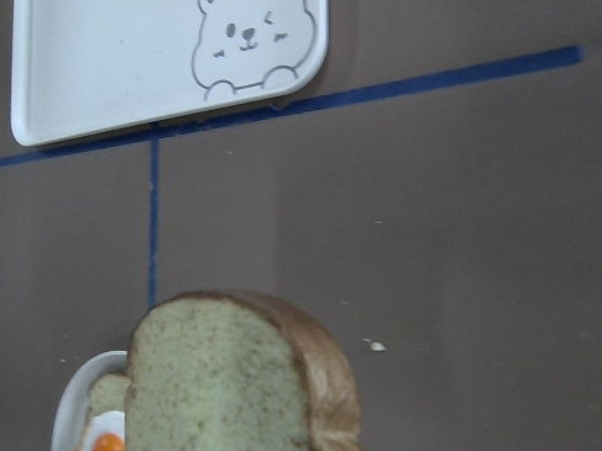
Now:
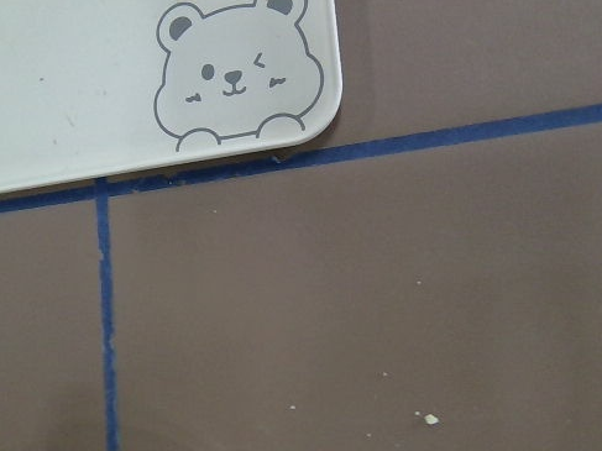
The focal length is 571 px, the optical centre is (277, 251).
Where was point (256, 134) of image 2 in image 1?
[261, 84]
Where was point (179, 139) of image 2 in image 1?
[207, 89]
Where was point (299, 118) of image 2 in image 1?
[294, 69]
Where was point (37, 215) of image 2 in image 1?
[113, 153]
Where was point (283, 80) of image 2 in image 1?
[285, 35]
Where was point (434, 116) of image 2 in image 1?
[404, 65]
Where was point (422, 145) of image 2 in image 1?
[391, 93]
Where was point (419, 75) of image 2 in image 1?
[395, 26]
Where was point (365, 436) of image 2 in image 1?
hidden
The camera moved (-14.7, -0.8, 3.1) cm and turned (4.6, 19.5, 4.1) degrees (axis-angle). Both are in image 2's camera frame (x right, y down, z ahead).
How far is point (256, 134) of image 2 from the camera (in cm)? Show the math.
Match in image 1: (261, 84)
Lens distortion: small
Without the rotation = (261, 84) rotated by (-4.6, -19.5, -4.1) degrees = (48, 132)
Disparity in x = 48 - 256 = -208 px
Pixels from centre = 48 - 277 = -229 px
Depth = (focal length * move right - pixels from centre * move ahead) / disparity = (571 * (-14.7) - (-229) * 3.1) / (-208) = (-8393.7 - (-709.9)) / (-208) = -7683.8 / (-208) = 36.9 cm
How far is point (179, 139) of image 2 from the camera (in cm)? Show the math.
Match in image 1: (207, 89)
Lens distortion: small
Without the rotation = (207, 89) rotated by (-4.6, -19.5, -4.1) degrees = (-15, 136)
Disparity in x = -15 - 179 = -194 px
Pixels from centre = -15 - 277 = -292 px
Depth = (focal length * move right - pixels from centre * move ahead) / disparity = (571 * (-14.7) - (-292) * 3.1) / (-194) = (-8393.7 - (-905.2)) / (-194) = -7488.5 / (-194) = 38.6 cm
